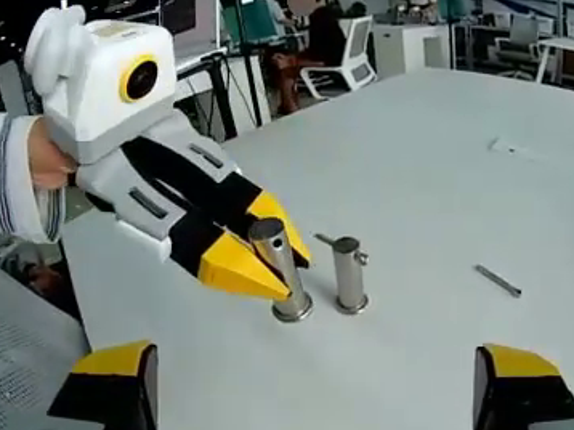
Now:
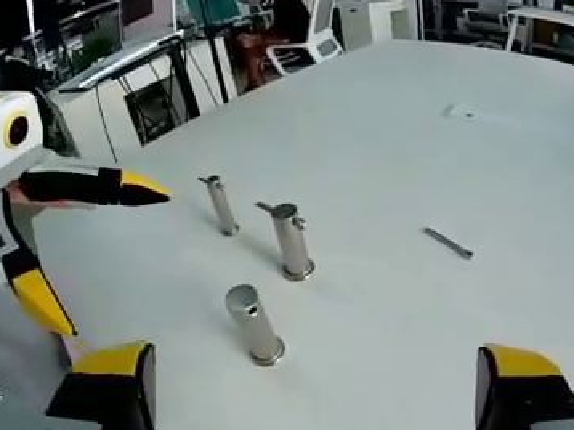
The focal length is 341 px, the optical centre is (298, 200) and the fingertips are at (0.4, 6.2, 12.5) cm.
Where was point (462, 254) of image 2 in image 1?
[512, 292]
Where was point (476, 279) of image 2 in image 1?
[523, 317]
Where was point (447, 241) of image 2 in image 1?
[497, 279]
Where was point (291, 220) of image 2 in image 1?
[352, 255]
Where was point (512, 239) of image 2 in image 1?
[555, 277]
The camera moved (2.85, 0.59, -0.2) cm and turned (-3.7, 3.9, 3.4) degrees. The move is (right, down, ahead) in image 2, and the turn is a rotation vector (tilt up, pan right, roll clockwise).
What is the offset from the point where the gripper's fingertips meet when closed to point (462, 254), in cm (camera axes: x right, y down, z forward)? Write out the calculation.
In image 1: (512, 292)
Lens distortion: too large to triangulate
Estimated depth ≈ 26.1 cm
Right of the camera ≈ 13.8 cm
Down from the camera ≈ 4.5 cm
Offset = (right, down, depth) − fingertips = (13.8, 4.5, 26.1) − (0.4, 6.2, 12.5) = (13.4, -1.7, 13.6) cm
Would closing now pinch that exact spot? no
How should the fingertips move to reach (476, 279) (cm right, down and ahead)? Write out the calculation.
In image 1: (523, 317)
Lens distortion: too large to triangulate
Estimated depth ≈ 23.6 cm
Right of the camera ≈ 13.9 cm
Down from the camera ≈ 6.2 cm
Offset = (right, down, depth) − fingertips = (13.9, 6.2, 23.6) − (0.4, 6.2, 12.5) = (13.5, 0.0, 11.1) cm
Would closing now pinch that exact spot? no
